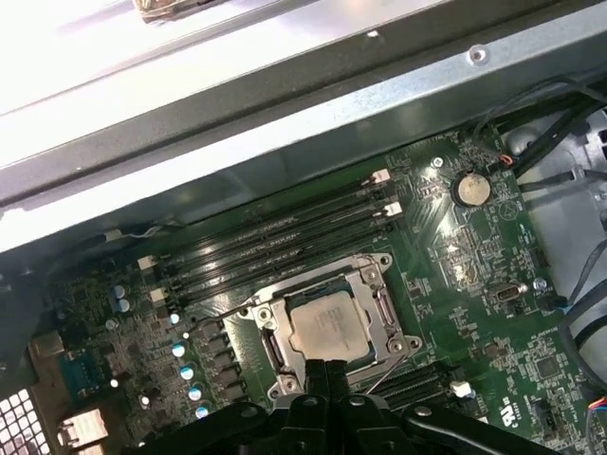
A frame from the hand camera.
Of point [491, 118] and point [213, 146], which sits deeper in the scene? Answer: Point [491, 118]
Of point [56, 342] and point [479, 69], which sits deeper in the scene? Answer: Point [56, 342]
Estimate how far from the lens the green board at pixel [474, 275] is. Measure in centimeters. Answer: 23.7 cm
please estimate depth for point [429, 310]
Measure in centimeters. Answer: 23.7 cm
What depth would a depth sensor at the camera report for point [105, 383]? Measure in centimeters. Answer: 23.6 cm
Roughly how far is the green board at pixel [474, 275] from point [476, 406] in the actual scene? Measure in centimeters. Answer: 8.3 cm
